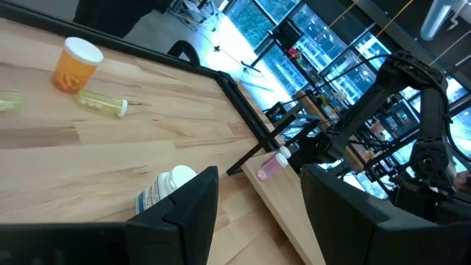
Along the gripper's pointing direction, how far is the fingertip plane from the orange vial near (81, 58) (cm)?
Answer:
21.9 centimeters along the approach axis.
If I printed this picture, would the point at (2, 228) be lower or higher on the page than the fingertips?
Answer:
The point at (2, 228) is lower in the picture.
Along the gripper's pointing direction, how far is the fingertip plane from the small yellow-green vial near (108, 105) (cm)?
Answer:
24.9 centimeters along the approach axis.
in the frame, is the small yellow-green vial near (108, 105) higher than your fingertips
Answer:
Yes.
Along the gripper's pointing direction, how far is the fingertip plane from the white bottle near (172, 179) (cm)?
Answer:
12.8 centimeters along the approach axis.
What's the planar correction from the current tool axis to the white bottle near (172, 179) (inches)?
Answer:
Go 3.2 inches to the left and 3.1 inches down.
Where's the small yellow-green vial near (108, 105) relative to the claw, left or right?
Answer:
Left, that's it.
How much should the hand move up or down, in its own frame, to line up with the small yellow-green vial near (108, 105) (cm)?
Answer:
Move 2.4 centimeters down.
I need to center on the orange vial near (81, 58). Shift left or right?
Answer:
For the orange vial near (81, 58), it's left.
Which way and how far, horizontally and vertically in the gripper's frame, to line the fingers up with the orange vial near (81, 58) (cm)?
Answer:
To line the gripper up with the orange vial near (81, 58) in its own frame, it should move 21.1 centimeters to the left and 4.4 centimeters up.
